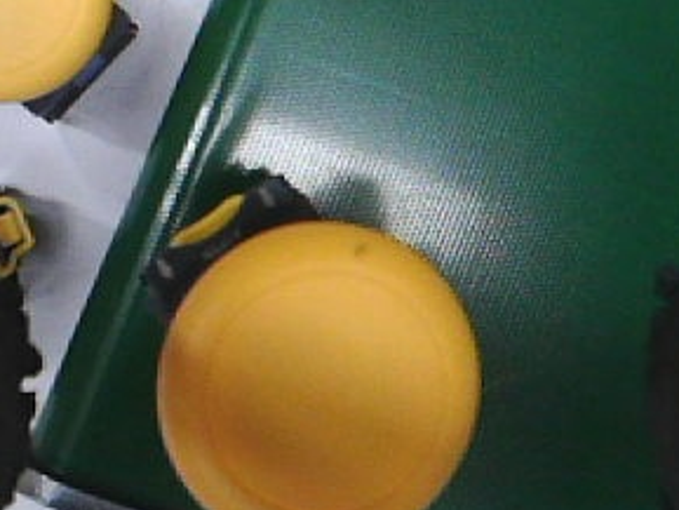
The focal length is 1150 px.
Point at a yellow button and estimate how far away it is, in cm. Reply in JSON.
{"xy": [318, 370], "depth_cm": 13.1}
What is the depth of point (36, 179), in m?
0.265
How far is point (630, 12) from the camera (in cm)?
22.0
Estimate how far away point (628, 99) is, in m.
0.220
